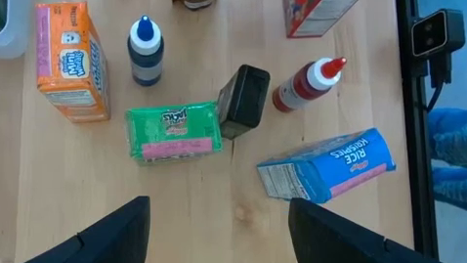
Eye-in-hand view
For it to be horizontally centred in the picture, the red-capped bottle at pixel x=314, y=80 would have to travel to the left.
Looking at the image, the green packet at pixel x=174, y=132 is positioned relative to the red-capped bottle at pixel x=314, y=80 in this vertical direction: down.
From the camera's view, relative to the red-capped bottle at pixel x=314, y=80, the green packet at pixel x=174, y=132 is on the left.
